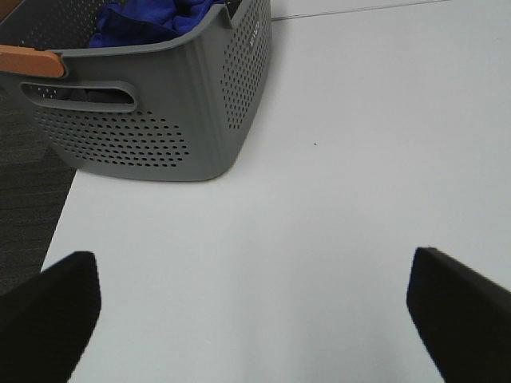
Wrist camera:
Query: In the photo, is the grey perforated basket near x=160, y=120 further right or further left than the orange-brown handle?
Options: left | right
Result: right
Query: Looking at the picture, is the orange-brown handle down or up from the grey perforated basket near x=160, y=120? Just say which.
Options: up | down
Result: up
